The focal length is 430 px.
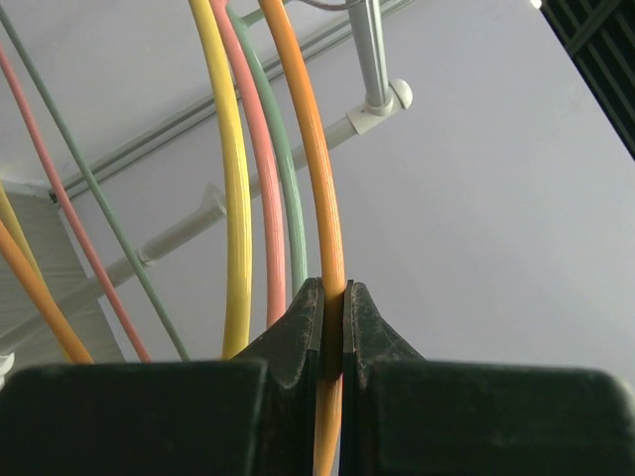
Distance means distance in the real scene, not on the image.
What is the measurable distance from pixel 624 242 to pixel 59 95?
2.920 feet

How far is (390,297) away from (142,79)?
519 mm

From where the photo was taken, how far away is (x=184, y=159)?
80.1 cm

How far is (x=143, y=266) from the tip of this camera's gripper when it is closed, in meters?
0.36

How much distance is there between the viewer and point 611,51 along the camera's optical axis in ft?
6.95

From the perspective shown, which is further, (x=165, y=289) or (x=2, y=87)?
(x=165, y=289)

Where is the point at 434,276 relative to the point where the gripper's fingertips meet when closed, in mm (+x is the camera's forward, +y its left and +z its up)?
(573, -195, -46)

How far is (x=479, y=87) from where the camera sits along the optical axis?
0.73 m

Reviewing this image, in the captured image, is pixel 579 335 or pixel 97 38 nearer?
pixel 97 38

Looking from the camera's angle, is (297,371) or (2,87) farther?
(2,87)

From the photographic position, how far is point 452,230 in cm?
72.4

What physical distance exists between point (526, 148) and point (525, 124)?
0.04 meters

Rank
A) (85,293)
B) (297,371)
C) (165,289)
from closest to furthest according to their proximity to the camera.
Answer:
(297,371), (85,293), (165,289)

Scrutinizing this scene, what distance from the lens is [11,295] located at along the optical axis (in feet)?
1.96

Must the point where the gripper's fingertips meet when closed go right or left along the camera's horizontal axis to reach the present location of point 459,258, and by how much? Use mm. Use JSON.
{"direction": "right", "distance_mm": 239}

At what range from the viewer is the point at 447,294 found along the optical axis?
0.72 meters

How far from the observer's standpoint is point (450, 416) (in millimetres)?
31

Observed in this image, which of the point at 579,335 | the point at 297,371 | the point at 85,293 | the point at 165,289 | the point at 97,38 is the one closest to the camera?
the point at 297,371

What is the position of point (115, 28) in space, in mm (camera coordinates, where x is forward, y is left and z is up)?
(539, 249, 260)

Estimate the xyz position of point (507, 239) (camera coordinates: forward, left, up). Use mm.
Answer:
(710, -322, -3)

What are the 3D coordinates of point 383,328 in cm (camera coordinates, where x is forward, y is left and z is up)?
(9.7, -1.5, -2.1)

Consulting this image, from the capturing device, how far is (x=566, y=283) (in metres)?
0.69

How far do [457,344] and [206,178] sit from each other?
0.53 m

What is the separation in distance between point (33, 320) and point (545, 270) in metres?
0.73

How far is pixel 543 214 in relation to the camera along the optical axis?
705mm

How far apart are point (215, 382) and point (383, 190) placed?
72.9cm

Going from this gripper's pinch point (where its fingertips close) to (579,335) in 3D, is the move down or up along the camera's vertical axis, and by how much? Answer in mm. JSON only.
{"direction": "down", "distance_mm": 142}
